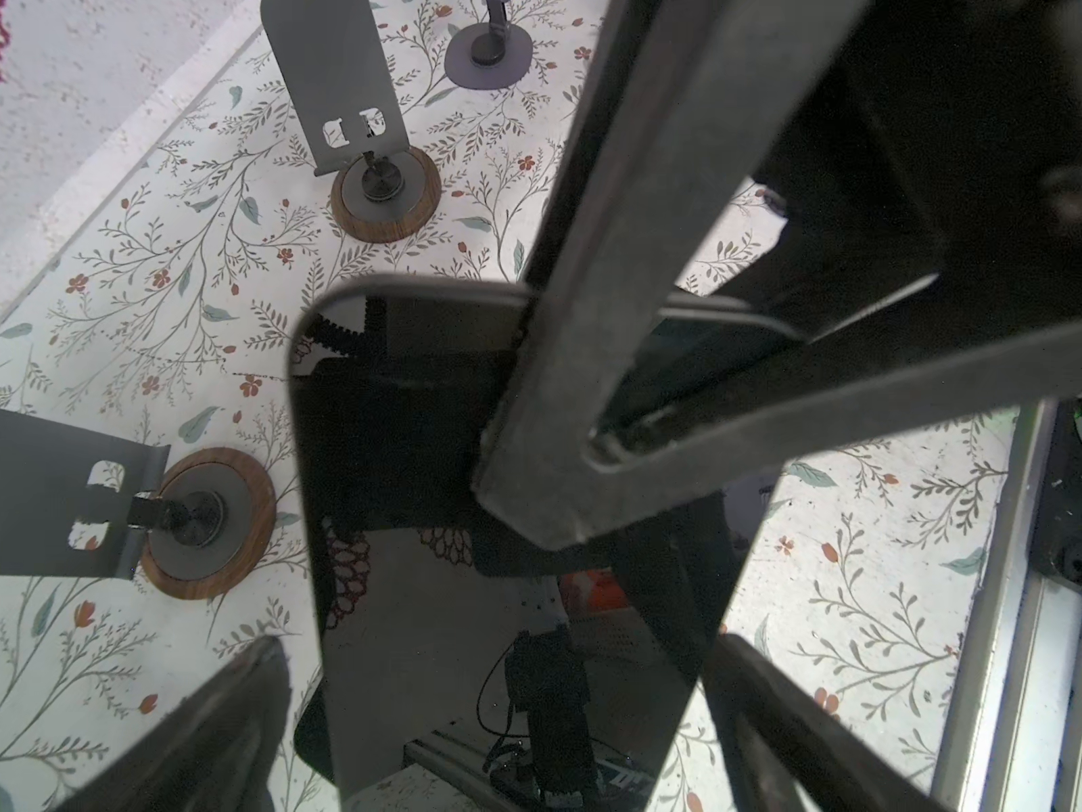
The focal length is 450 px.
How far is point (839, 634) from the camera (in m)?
0.261
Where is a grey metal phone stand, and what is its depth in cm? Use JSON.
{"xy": [323, 38], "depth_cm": 28.9}
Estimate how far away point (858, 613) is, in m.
0.263
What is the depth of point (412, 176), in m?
0.377
